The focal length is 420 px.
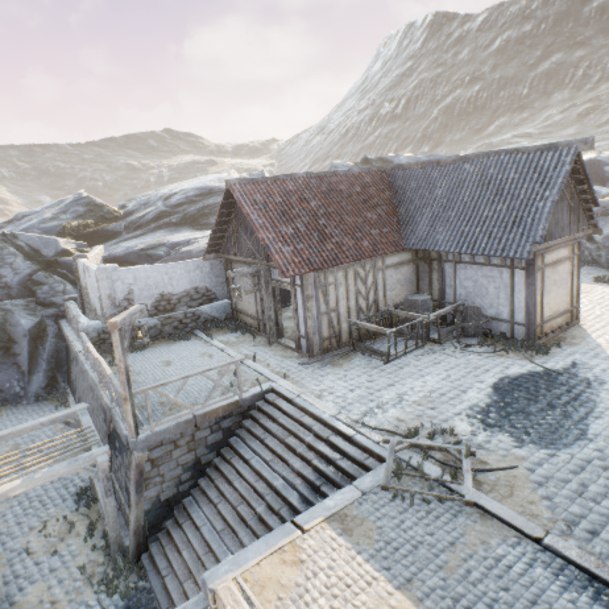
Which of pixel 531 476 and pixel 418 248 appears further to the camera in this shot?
pixel 418 248

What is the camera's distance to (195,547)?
1026cm

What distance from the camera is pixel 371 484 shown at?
8.49 metres

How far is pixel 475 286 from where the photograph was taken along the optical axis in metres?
14.9

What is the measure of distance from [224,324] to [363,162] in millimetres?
22961

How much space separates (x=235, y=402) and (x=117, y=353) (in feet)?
11.7

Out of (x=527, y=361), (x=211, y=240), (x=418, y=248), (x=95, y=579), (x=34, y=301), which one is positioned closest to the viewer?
(x=95, y=579)

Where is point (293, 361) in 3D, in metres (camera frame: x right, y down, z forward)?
(-0.42, 1.80, 14.05)

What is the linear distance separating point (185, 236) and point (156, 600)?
2000cm

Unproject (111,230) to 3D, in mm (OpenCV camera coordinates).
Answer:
(-13916, -5387, 28772)

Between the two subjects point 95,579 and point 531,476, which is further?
point 95,579

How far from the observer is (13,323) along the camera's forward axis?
787 inches

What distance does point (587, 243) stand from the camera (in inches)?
918

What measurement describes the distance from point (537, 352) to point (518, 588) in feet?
27.1

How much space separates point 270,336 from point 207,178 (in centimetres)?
2325

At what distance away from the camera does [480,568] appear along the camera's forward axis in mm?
6781

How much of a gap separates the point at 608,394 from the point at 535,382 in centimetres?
146

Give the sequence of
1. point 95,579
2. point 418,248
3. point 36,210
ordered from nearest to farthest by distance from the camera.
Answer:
point 95,579 → point 418,248 → point 36,210

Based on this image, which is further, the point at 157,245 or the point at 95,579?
the point at 157,245

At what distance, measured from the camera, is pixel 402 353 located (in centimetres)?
1379

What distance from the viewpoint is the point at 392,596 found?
6413 mm

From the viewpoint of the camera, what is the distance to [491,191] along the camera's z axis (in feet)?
46.5

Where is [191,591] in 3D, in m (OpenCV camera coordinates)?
(-2.49, 6.14, 9.67)
